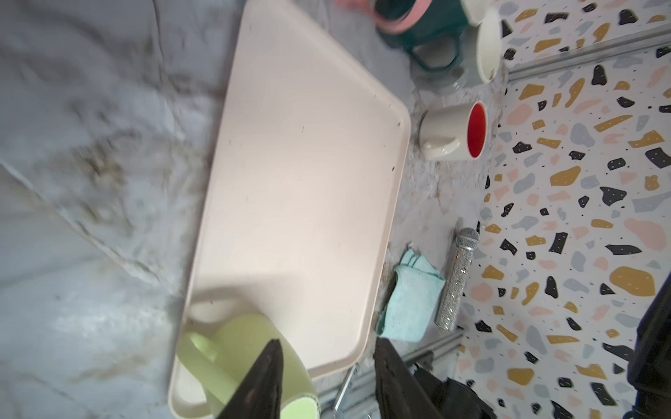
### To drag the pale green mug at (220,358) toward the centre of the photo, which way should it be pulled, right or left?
right

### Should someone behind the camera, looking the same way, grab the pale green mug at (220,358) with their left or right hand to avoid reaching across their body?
left

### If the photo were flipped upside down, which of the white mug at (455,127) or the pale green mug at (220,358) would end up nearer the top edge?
the pale green mug

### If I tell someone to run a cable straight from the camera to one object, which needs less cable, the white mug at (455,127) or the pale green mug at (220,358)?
the pale green mug

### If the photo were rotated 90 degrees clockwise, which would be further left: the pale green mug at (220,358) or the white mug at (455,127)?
the pale green mug

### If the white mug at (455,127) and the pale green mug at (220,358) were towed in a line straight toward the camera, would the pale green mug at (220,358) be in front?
yes

